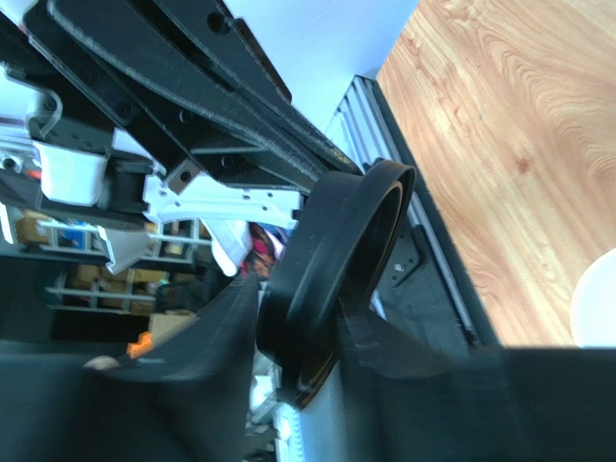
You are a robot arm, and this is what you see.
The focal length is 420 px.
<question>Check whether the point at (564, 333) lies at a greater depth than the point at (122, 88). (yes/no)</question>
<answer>yes</answer>
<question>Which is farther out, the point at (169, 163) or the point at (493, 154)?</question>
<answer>the point at (493, 154)</answer>
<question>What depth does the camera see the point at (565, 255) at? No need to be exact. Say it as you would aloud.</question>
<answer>thirty-six centimetres</answer>
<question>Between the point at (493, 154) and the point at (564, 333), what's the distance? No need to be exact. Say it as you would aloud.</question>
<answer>twenty centimetres</answer>
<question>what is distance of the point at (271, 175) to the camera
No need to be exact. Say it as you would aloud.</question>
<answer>nineteen centimetres</answer>
